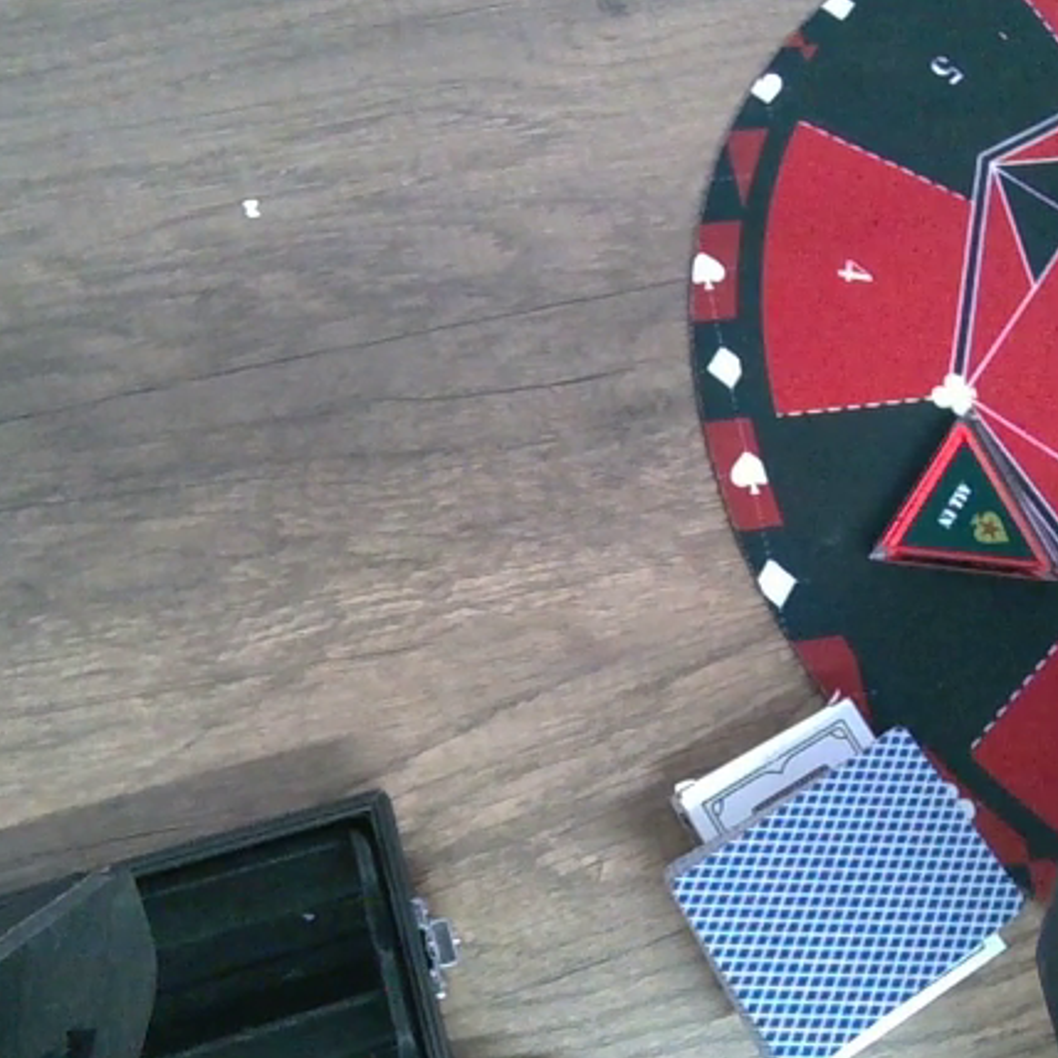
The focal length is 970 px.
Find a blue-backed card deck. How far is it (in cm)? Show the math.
Position in the image: (859, 896)
Edge pixels: (725, 983), (973, 829)
Span in pixels = sqrt((973 - 725)^2 + (983 - 829)^2) = 292 px
True span ≈ 8.5 cm
Depth = focal length * true span / span in pixels = 970 * 8.5 / 292 = 28.2 cm
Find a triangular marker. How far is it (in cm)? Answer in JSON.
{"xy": [967, 517], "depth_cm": 34.7}
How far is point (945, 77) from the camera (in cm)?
41.0
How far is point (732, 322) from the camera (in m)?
0.367
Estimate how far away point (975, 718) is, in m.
0.330
